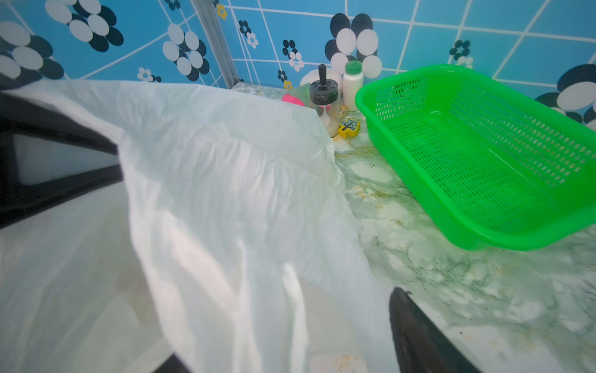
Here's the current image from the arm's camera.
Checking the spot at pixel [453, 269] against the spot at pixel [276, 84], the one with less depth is the spot at pixel [453, 269].
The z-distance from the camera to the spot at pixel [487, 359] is 9in.
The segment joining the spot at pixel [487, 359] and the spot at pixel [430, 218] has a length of 7in.
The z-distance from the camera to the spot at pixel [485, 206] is 14in.
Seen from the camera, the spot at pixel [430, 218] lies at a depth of 14in.
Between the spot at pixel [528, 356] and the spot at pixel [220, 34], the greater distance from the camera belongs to the spot at pixel [220, 34].
